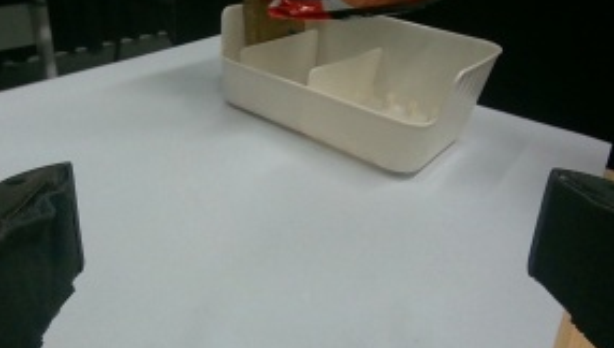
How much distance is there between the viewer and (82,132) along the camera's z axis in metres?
0.39

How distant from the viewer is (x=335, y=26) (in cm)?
50.4

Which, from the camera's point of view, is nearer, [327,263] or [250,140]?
[327,263]

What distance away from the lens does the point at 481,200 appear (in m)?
0.38

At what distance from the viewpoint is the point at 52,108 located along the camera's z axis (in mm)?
419

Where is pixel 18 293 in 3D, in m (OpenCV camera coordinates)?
(-0.044, 0.018, 0.066)

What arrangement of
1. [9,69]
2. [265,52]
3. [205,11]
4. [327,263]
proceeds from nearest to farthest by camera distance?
[327,263] < [265,52] < [205,11] < [9,69]

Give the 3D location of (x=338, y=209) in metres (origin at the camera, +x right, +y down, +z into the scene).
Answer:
(0.022, 0.026, 0.343)

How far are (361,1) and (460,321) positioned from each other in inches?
9.76

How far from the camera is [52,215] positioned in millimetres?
76

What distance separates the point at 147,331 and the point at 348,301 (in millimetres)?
111

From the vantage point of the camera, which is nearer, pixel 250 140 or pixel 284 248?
pixel 284 248

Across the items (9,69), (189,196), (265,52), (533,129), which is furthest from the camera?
(9,69)

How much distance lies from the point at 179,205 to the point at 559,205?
0.884 feet

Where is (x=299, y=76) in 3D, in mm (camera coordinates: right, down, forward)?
(-9, -108, 515)

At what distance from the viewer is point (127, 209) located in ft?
1.01

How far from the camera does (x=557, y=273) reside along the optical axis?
0.09 meters

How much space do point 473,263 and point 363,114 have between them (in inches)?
5.39

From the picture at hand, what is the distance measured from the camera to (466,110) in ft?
1.39

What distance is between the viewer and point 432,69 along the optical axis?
1.529ft

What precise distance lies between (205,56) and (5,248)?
22.22 inches

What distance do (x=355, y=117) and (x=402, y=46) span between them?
0.14 meters

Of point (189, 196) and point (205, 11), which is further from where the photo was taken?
point (205, 11)
